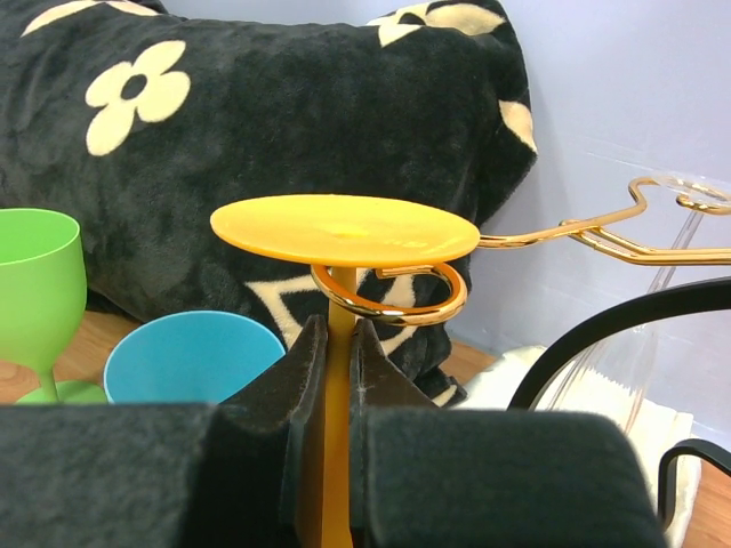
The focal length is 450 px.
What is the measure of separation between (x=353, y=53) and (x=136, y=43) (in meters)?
0.198

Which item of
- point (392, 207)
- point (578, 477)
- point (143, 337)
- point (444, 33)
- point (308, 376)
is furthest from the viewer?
point (444, 33)

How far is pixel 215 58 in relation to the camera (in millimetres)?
348

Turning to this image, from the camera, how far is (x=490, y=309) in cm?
53.7

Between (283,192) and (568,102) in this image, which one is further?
(568,102)

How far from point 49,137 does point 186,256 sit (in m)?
0.171

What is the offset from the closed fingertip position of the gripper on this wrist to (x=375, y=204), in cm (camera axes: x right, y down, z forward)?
(1.1, -4.2, 0.3)

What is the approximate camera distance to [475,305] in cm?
54.2

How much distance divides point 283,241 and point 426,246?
1.42 inches

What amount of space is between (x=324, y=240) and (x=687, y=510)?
1.284 ft

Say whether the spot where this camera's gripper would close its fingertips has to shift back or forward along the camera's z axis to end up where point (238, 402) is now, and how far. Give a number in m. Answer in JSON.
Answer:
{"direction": "back", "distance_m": 0.071}

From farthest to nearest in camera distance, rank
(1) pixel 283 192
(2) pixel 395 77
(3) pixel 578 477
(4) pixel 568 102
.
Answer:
(4) pixel 568 102, (2) pixel 395 77, (1) pixel 283 192, (3) pixel 578 477

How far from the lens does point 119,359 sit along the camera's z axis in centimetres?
21.1

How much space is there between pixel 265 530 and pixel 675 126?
1.524 feet

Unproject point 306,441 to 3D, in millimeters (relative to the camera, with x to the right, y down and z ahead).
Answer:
(-9, 26, 68)

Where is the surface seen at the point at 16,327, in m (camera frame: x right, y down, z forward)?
(-0.219, 0.036, 0.279)

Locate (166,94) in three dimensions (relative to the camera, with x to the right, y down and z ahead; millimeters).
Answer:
(-152, -137, 341)

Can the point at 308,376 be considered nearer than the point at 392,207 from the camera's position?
Yes

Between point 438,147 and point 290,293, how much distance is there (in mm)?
159

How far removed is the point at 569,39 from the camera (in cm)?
40.0

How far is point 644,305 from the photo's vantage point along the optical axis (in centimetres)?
16.9

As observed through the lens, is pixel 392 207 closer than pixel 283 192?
Yes

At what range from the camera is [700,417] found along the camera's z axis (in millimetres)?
463

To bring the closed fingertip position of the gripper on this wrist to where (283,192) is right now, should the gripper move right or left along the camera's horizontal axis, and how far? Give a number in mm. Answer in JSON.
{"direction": "left", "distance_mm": 48}

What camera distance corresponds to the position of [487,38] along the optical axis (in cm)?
38.8

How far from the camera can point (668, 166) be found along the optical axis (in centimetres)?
39.8

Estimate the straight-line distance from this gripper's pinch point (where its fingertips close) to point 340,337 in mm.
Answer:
18
